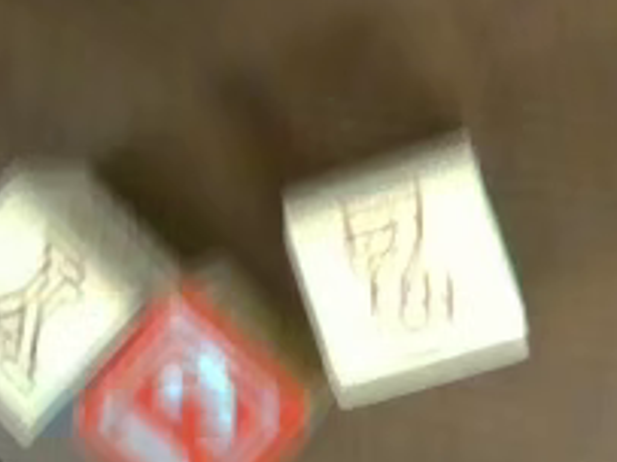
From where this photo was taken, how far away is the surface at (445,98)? 175 mm
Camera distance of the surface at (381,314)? 150 mm
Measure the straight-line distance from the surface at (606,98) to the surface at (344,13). 48 mm
